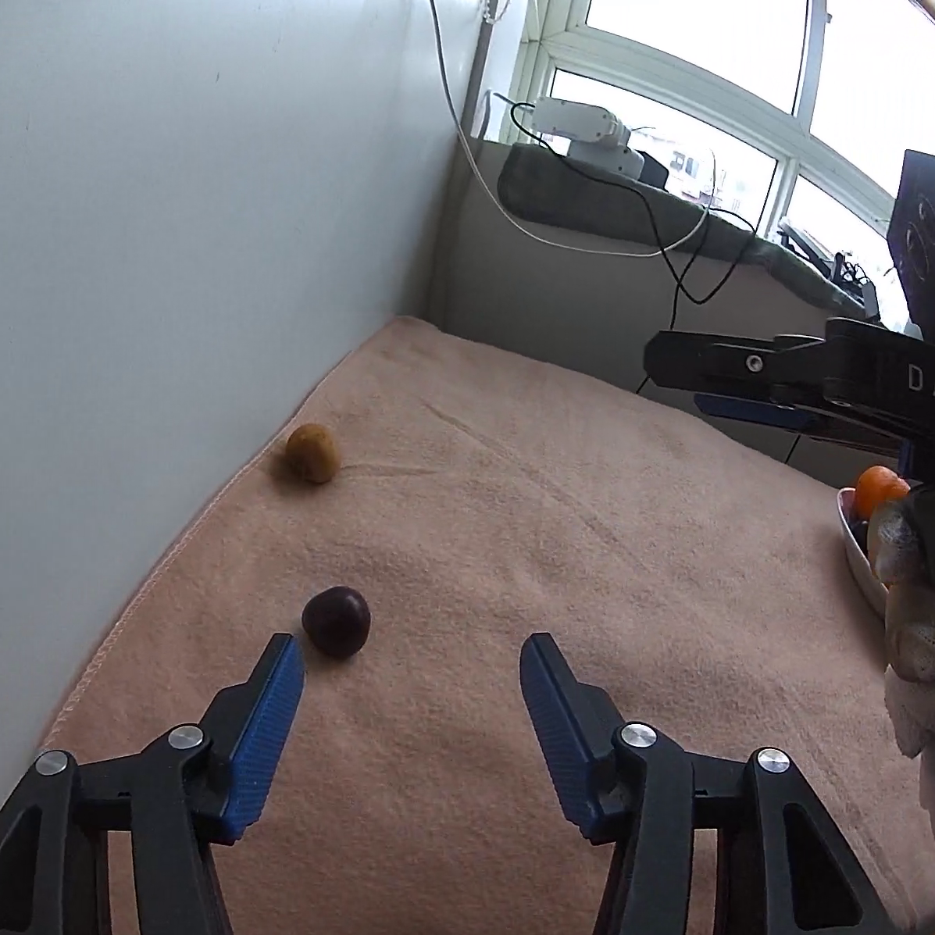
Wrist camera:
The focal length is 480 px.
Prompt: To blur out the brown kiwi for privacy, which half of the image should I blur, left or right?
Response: Left

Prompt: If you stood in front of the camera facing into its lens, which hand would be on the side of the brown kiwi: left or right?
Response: Right

